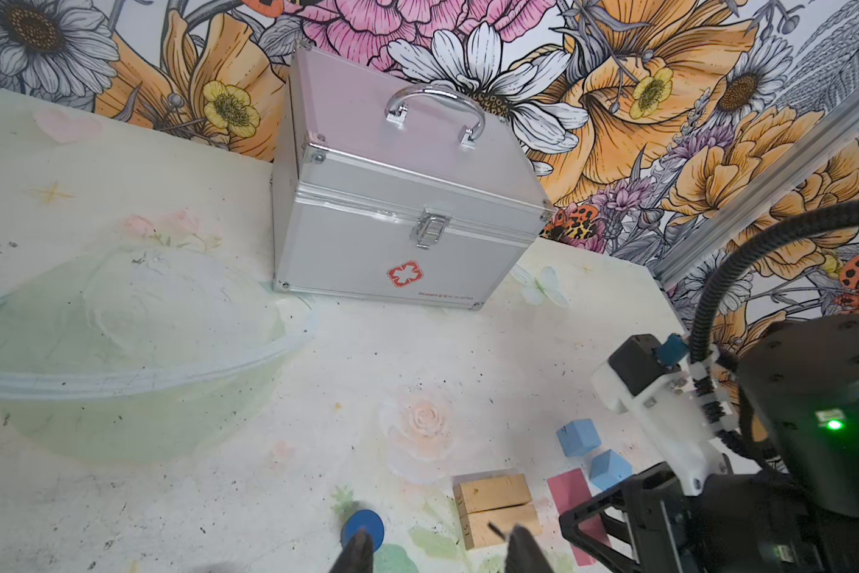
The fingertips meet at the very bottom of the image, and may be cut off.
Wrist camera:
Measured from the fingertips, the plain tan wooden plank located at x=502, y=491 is 12.2 in away.
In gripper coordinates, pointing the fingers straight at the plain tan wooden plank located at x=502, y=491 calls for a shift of 2.4 in to the right and 8.5 in down.
